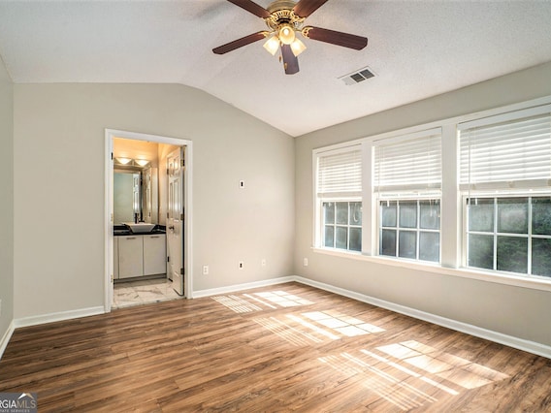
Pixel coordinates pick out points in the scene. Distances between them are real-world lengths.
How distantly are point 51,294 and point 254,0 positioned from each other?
3734 millimetres

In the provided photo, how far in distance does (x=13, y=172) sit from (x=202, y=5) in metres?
2.66

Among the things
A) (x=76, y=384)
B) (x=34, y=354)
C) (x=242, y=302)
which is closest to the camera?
(x=76, y=384)

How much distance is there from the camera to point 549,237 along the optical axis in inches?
106

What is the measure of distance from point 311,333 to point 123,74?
362 cm

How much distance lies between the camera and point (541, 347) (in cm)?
266

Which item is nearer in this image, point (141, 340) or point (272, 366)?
point (272, 366)

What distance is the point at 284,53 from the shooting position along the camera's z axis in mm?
2470

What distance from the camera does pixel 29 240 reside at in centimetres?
348

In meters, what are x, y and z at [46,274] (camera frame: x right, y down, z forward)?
(-2.57, 0.77, 3.56)

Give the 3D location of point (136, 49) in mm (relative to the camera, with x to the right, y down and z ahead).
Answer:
(-1366, -1541, 3095)

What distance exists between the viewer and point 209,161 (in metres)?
4.67

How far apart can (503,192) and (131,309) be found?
14.6 ft

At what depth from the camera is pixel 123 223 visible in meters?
6.14

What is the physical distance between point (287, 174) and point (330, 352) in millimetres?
3309

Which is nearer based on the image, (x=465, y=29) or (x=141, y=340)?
(x=465, y=29)

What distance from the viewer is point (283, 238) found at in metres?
5.46

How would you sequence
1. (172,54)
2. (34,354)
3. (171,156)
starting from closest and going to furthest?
1. (34,354)
2. (172,54)
3. (171,156)

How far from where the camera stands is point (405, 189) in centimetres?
380

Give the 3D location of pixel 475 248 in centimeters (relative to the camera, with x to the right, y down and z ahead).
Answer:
(213, 45, 321)

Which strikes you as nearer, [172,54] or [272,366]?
[272,366]

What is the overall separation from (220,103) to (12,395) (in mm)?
3985

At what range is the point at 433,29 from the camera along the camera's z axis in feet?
8.38
